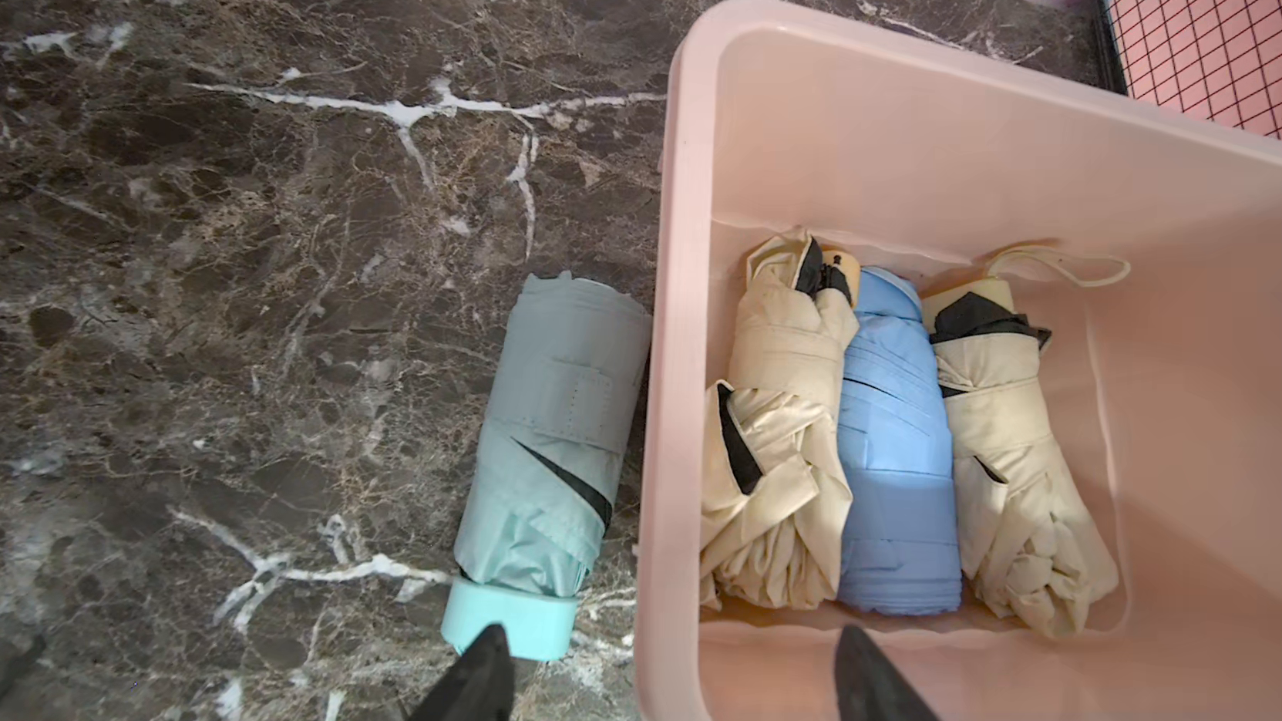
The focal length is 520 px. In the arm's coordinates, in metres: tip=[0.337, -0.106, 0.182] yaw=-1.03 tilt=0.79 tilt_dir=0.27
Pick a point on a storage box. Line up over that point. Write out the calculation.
Storage box: at (674, 299)
Spot straight below the gripper: (645, 628)
Offset right in the image ≈ 0.006 m
Offset up in the image ≈ 0.074 m
Image right, in the arm's axes = (cos(yaw), sin(yaw)) = (cos(-1.03), sin(-1.03)) = (0.515, -0.857)
Image up, in the arm's axes = (-sin(yaw), cos(yaw)) = (0.857, 0.515)
Move = offset right × image right + offset up × image up = 0.006 × (0.515, -0.857) + 0.074 × (0.857, 0.515) = (0.067, 0.033) m
New position = tip + move = (0.337, -0.106) + (0.067, 0.033) = (0.404, -0.073) m
Length of the move = √(0.067² + 0.033²) = 0.075 m
Lined up before the move (within 0.02 m)? 0.075 ≥ 0.02, so no
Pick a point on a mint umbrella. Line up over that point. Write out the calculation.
Mint umbrella: at (549, 449)
Spot straight below the gripper: (645, 628)
Offset right in the image ≈ -0.020 m
Offset up in the image ≈ 0.049 m
Image right, in the arm's axes = (cos(yaw), sin(yaw)) = (cos(-1.03), sin(-1.03)) = (0.515, -0.857)
Image up, in the arm's axes = (-sin(yaw), cos(yaw)) = (0.857, 0.515)
Move = offset right × image right + offset up × image up = -0.020 × (0.515, -0.857) + 0.049 × (0.857, 0.515) = (0.032, 0.042) m
New position = tip + move = (0.337, -0.106) + (0.032, 0.042) = (0.369, -0.064) m
Length of the move = √(0.032² + 0.042²) = 0.053 m
Lined up before the move (within 0.02 m)? 0.053 ≥ 0.02, so no
